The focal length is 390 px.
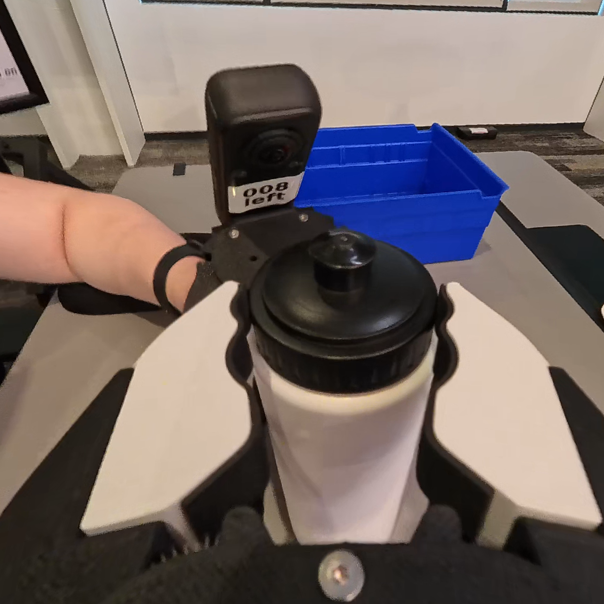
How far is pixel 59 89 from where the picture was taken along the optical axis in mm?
2372

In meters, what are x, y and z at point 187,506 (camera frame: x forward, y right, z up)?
(0.065, -0.018, -0.033)

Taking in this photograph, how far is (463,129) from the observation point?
277.1 cm

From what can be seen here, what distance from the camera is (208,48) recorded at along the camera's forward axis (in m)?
2.465

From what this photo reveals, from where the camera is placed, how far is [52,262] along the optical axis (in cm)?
40.6

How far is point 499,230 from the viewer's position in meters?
0.519

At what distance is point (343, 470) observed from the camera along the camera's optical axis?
0.146 meters

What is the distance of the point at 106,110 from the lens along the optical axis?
8.107 feet

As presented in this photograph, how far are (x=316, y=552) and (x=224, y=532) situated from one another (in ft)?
0.050

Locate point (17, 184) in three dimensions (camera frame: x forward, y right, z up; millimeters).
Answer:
(393, -256, 108)

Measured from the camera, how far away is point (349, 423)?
0.125 m

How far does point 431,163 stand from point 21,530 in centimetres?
60.2

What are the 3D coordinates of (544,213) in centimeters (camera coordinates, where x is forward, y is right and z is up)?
(54.7, 37.2, 13.4)

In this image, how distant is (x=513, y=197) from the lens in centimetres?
58.8

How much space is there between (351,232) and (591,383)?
33.6 centimetres

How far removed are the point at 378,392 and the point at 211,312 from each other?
0.057 m
